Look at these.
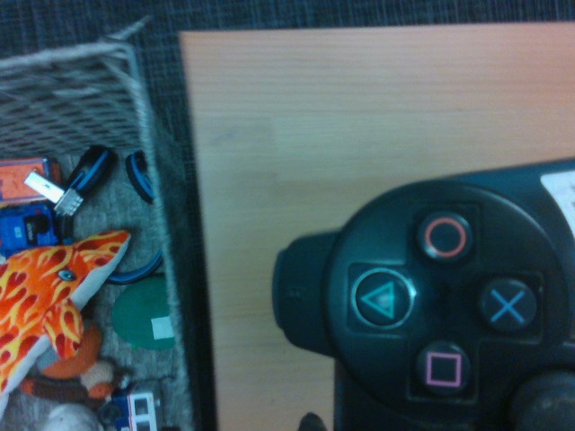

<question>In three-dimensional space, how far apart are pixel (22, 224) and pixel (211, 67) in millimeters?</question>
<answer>474 millimetres.</answer>
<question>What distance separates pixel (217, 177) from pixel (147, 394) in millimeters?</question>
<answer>513 millimetres.</answer>
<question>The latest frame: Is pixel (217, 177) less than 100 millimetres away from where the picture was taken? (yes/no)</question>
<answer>No.</answer>
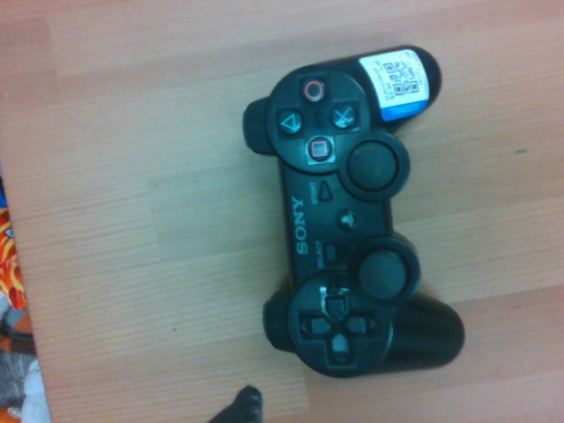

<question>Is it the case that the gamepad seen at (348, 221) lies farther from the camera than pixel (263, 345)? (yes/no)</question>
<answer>No.</answer>
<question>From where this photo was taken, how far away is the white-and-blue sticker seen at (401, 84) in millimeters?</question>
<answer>237 millimetres.</answer>
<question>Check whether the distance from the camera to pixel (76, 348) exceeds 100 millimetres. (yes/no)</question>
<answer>Yes.</answer>
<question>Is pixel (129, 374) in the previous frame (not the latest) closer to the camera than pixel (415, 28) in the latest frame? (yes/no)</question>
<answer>No.</answer>
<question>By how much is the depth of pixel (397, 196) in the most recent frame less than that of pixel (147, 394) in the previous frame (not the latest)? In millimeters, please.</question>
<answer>406 millimetres.</answer>
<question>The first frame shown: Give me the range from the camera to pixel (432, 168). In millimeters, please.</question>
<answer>254 millimetres.</answer>
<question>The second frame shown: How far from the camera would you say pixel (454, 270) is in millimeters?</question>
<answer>274 millimetres.</answer>
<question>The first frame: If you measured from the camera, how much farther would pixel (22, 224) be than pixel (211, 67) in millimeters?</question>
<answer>381 millimetres.</answer>
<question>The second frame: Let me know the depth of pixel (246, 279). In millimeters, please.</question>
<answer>274 millimetres.</answer>
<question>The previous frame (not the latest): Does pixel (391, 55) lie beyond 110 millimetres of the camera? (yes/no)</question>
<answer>Yes.</answer>
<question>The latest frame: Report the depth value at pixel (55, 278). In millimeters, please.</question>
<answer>273 millimetres.</answer>
